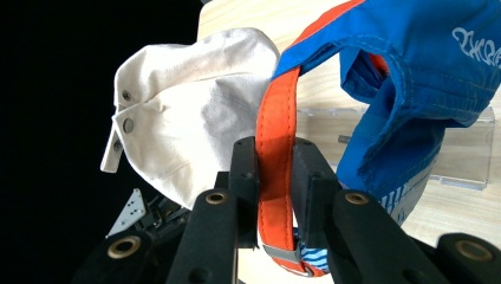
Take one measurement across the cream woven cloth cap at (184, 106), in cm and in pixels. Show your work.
Real span ≈ 14.3 cm
Edge pixels: (158, 189), (206, 38)
Apparent span = √((206 - 158)² + (189 - 38)²) = 158 px
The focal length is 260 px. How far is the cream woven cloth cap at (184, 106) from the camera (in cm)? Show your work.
Distance from the camera = focal length · real span / apparent span = 260 · 14.3 / 158 = 23.5 cm
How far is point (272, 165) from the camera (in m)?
0.108
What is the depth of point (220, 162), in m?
0.230
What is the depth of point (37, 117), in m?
0.798
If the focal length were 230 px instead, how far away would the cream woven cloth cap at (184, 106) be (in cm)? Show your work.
Distance from the camera = focal length · real span / apparent span = 230 · 14.3 / 158 = 20.8 cm
